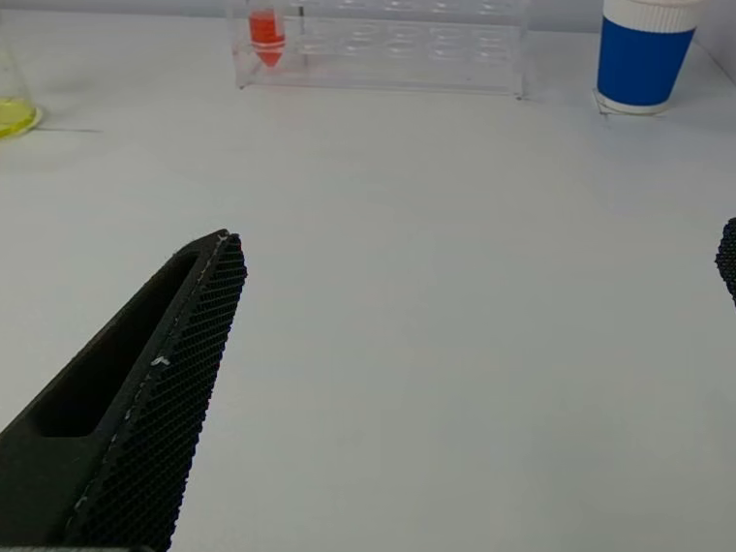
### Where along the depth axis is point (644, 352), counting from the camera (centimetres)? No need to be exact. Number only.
29

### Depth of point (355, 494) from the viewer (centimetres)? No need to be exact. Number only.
24

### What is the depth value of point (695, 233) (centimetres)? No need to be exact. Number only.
36

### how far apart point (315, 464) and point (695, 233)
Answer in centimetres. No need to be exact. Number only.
26

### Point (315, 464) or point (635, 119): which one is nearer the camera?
point (315, 464)

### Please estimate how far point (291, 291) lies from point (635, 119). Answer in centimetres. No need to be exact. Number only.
32

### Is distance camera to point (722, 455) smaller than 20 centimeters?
No

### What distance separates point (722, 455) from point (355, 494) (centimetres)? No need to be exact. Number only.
15

